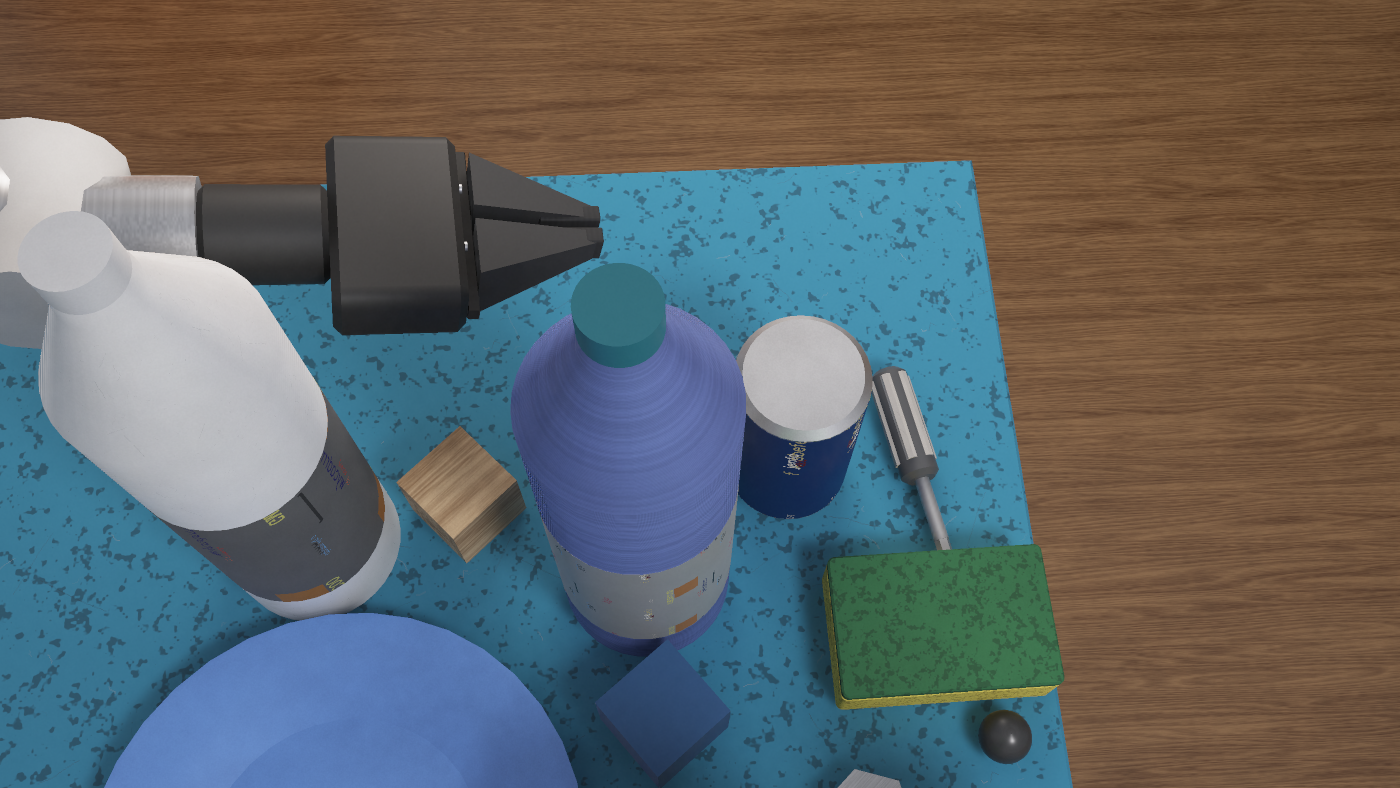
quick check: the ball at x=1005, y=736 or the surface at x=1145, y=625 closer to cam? The ball at x=1005, y=736.
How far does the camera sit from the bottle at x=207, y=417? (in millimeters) ~465 mm.
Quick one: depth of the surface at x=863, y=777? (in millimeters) ~630 mm.
